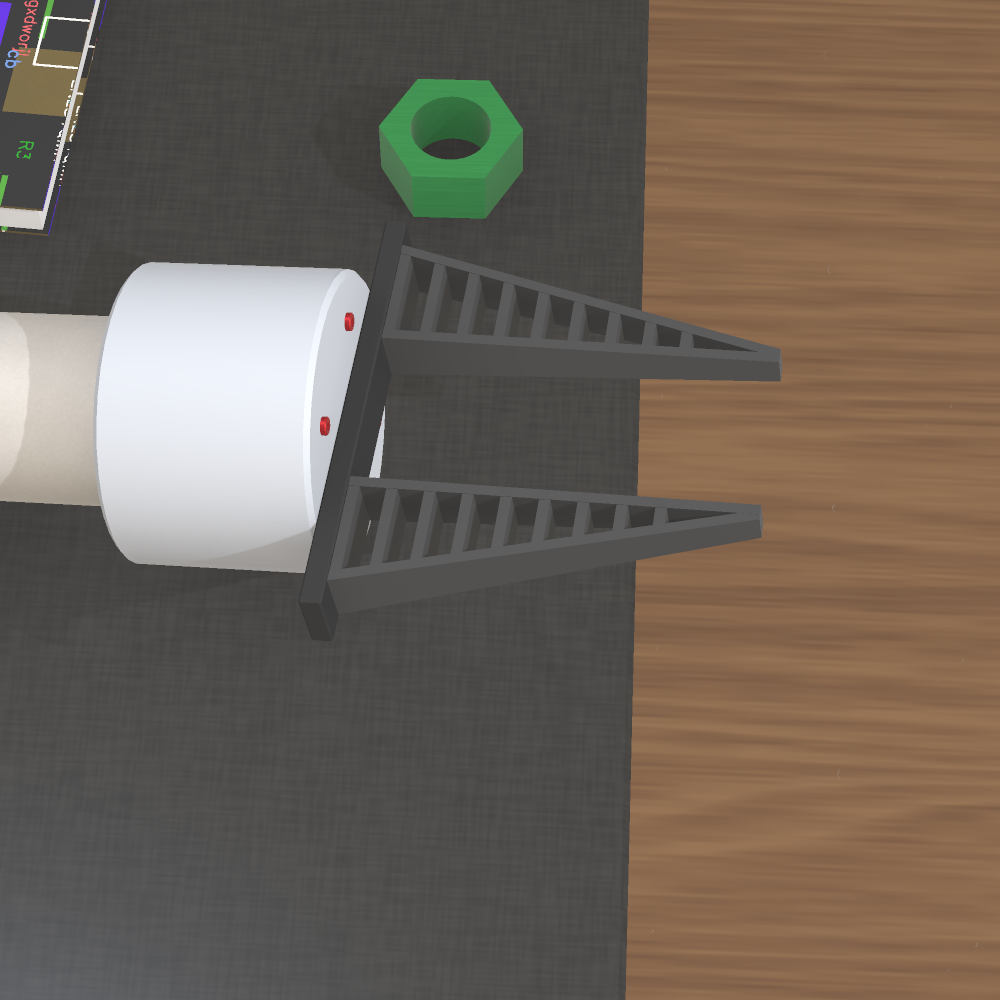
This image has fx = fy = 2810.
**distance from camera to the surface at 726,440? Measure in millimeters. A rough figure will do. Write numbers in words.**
One thousand six hundred ten millimetres.

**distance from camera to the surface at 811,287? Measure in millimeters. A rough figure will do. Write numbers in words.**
One thousand six hundred sixty-seven millimetres.

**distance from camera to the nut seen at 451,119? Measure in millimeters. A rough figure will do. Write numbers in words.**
Eight hundred eighty millimetres.

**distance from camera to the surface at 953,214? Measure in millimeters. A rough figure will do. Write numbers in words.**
One thousand six hundred ninety-five millimetres.

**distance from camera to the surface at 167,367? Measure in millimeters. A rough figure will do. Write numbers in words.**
Seven hundred thirteen millimetres.

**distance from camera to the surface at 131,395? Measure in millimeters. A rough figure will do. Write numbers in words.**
Seven hundred fourteen millimetres.

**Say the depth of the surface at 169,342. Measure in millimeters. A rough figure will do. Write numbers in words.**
Seven hundred sixteen millimetres.

